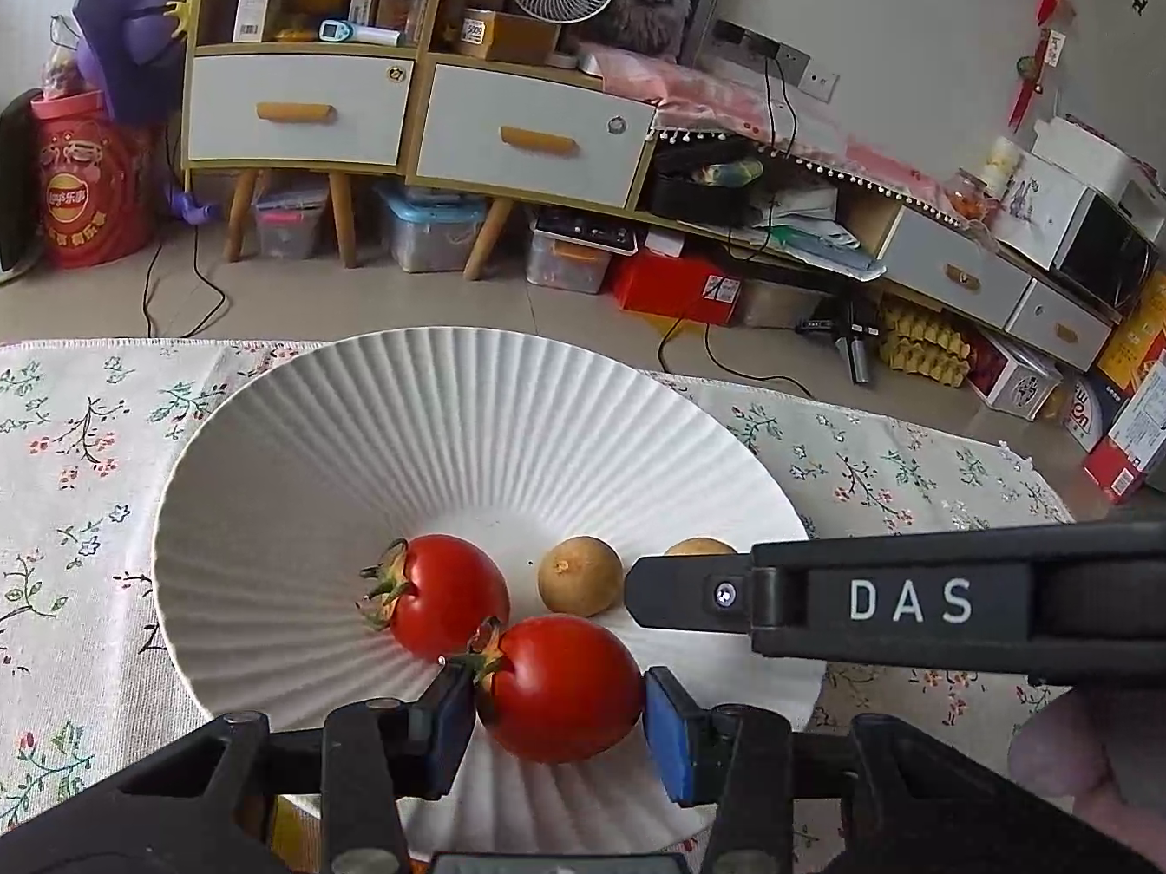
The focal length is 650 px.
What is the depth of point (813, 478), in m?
0.321
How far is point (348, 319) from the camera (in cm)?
92.3
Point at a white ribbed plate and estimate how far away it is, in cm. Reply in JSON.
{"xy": [507, 442], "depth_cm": 24.5}
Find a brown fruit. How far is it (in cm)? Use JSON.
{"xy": [579, 576], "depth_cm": 20.0}
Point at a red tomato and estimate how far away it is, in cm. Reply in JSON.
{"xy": [439, 583], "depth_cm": 17.3}
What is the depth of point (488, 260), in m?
1.123
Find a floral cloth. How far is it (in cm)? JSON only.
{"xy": [29, 677], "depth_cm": 15.0}
